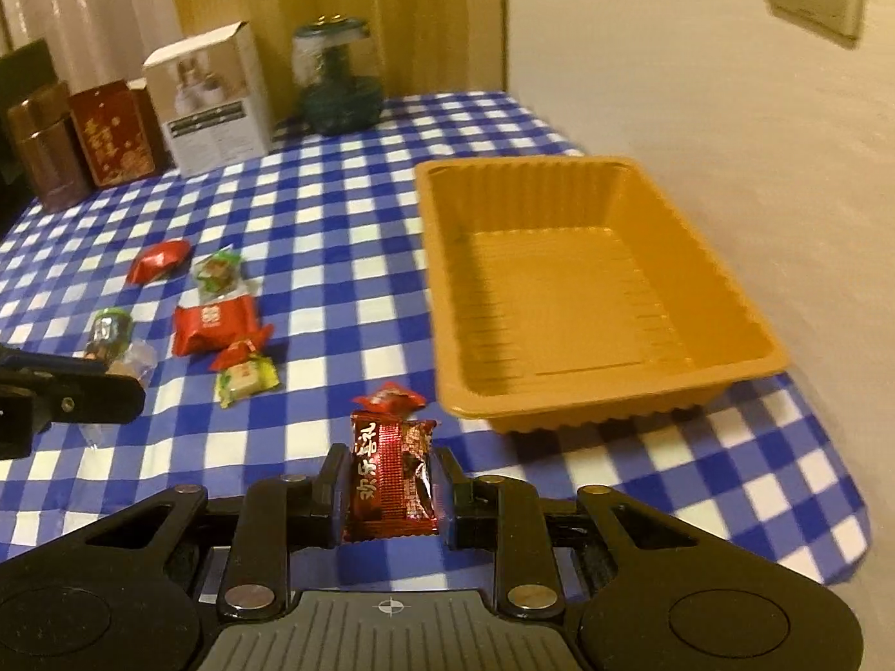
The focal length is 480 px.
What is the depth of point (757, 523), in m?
0.209
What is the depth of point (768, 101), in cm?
23.7
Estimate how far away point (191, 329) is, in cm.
35.0
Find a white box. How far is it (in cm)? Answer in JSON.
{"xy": [206, 86], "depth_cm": 53.0}
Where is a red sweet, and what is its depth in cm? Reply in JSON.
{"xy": [389, 503], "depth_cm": 13.2}
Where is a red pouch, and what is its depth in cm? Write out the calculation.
Position in the image: (206, 328)
Endpoints: (210, 303), (218, 350)
Size in the image = √((218 - 210)² + (350 - 303)²) = 48 px
Real size ≈ 3.7 cm
Depth = focal length · real size / size in the image = 480 · 3.7 / 48 = 37.0 cm
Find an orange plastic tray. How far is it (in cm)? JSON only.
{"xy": [579, 301], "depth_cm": 35.7}
